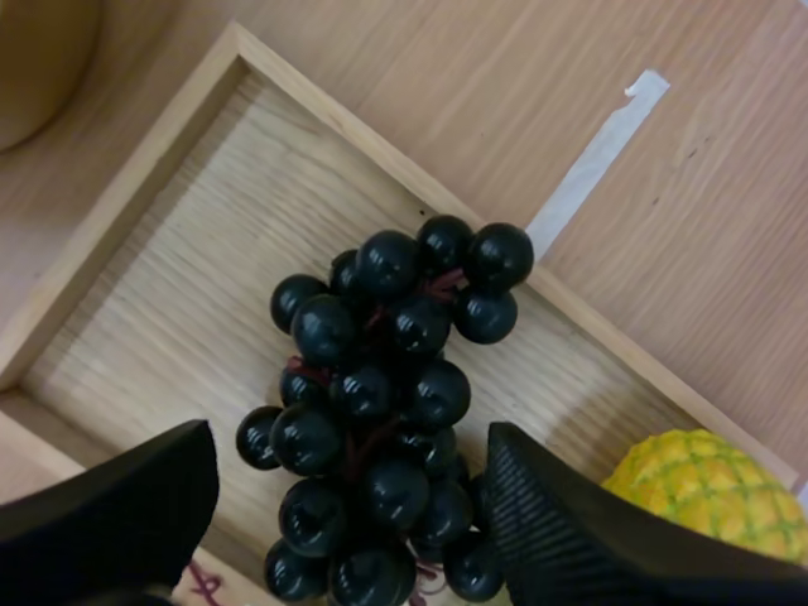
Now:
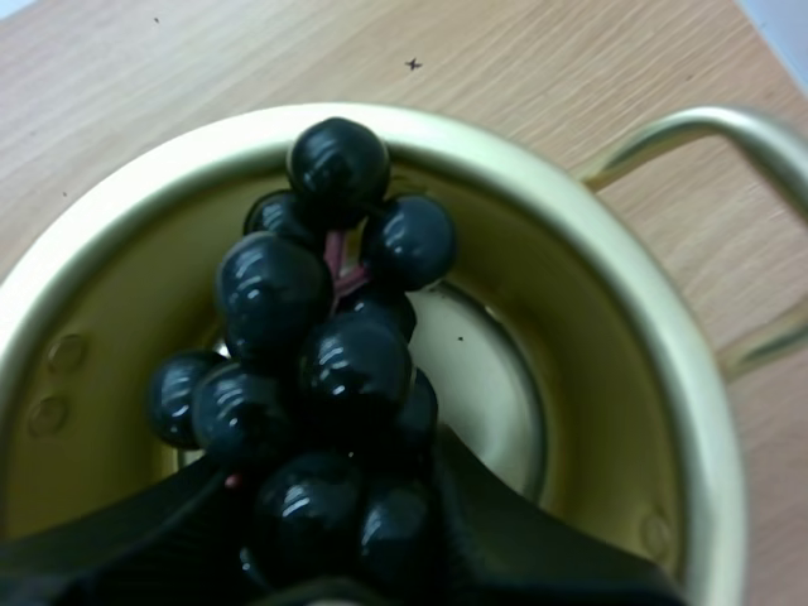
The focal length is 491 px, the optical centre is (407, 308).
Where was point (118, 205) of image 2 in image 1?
out of view
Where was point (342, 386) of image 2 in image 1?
moved
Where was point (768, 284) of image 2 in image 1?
out of view
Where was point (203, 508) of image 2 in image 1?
on the gripper
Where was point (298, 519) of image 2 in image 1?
moved
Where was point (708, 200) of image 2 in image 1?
out of view
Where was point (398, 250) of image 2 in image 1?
moved
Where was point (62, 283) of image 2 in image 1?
out of view
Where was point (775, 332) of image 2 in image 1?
out of view
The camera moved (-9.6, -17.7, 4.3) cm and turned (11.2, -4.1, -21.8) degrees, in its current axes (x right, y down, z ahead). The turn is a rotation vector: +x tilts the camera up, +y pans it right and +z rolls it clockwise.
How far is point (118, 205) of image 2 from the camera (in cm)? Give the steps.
Match in image 1: out of view, so can't triangulate
Depth by eye ≈ 10.6 cm
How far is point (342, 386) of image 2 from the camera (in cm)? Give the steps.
Match in image 1: it moved, so can't triangulate
Depth by eye ≈ 8.2 cm
